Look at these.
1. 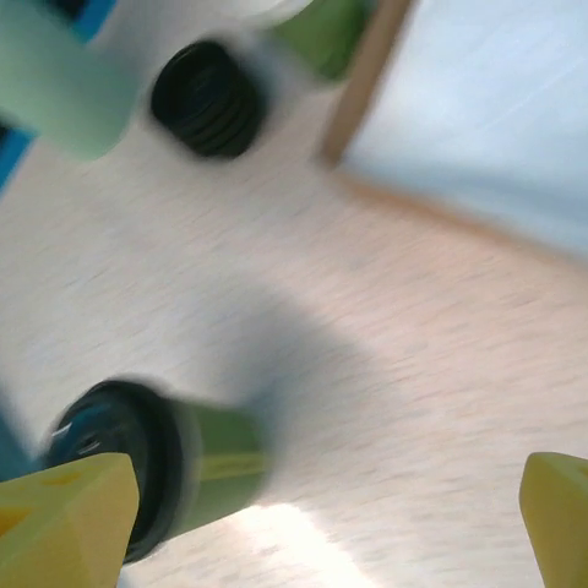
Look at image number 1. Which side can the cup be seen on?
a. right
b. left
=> b. left
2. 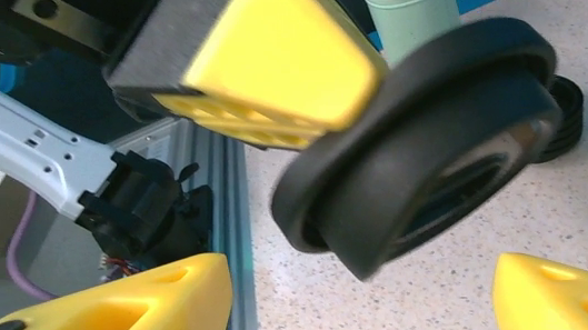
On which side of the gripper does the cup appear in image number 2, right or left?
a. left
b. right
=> b. right
